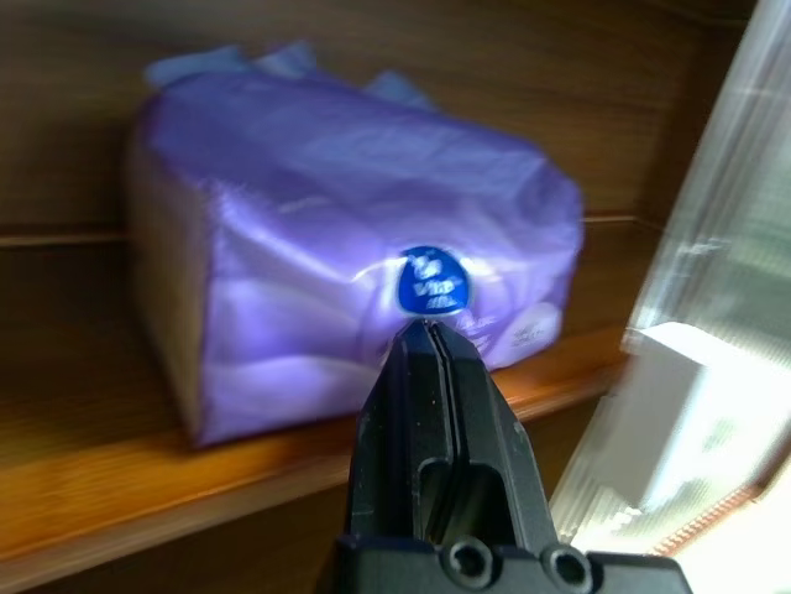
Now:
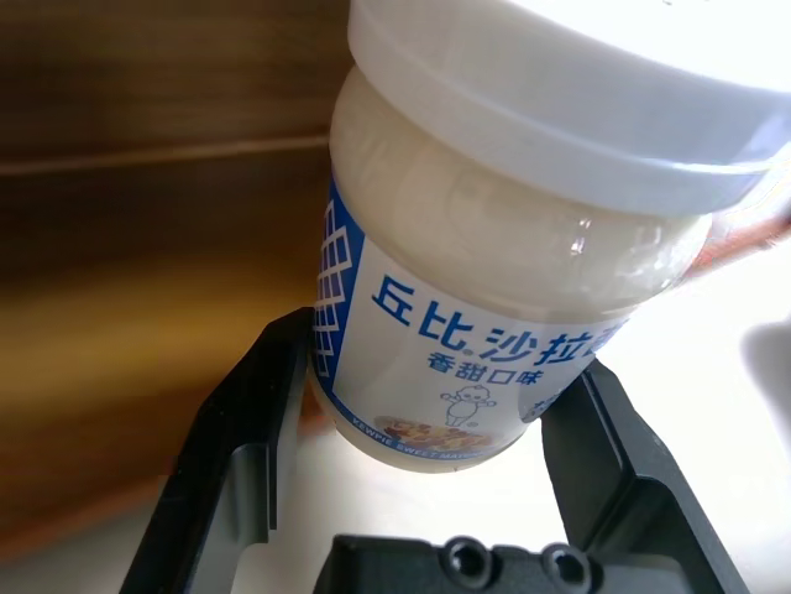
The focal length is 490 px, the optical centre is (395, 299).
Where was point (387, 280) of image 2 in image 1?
out of view
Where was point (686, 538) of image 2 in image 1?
on the gripper
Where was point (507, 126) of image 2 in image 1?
out of view
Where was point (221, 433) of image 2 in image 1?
on the gripper
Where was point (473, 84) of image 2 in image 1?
out of view
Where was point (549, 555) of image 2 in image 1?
on the gripper
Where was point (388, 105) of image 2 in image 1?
out of view
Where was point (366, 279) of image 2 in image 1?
out of view
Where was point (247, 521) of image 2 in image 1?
on the gripper
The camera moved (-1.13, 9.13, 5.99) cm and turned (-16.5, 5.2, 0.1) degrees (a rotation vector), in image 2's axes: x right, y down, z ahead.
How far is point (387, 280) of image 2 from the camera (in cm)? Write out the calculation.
In image 1: out of view, so can't triangulate
Depth by eye ≈ 6.4 cm
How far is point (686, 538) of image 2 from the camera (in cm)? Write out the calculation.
In image 1: it moves with the camera, so can't triangulate
Depth by eye ≈ 6.5 cm
